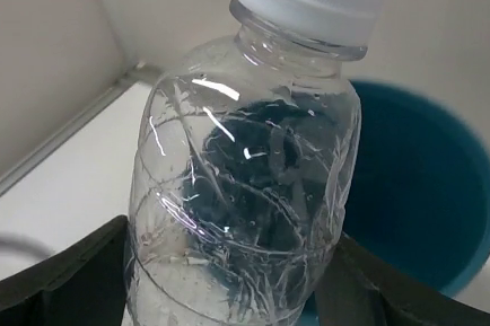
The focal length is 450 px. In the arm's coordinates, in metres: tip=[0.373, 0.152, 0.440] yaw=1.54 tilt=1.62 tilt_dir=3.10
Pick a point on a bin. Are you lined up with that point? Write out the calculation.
Bin: at (421, 196)
Where the gripper would land if lowered straight down: below the image
Offset right in the image ≈ 0.144 m
Offset up in the image ≈ 0.191 m
Image right, in the arm's axes = (cos(yaw), sin(yaw)) = (cos(1.54), sin(1.54)) = (0.031, 1.000)
Image up, in the arm's axes = (-sin(yaw), cos(yaw)) = (-1.000, 0.031)
Move = offset right × image right + offset up × image up = 0.144 × (0.031, 1.000) + 0.191 × (-1.000, 0.031) = (-0.187, 0.150) m
New position = tip + move = (0.373, 0.152) + (-0.187, 0.150) = (0.186, 0.302) m
Length of the move = √((-0.187)² + 0.150²) = 0.240 m
Lined up (within 0.02 m)? 0.240 ≥ 0.02, so no
